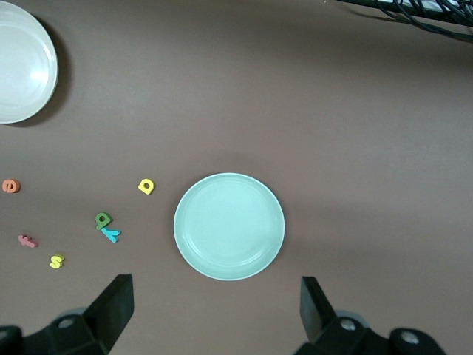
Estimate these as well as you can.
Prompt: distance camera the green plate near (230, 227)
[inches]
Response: Estimated at 21.1 inches.

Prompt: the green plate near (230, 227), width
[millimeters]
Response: Around 201 millimeters across.

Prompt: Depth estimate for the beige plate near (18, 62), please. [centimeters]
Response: Roughly 49.9 centimeters from the viewpoint.

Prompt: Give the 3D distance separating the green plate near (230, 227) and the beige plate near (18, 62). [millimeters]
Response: I'd say 476 millimeters.

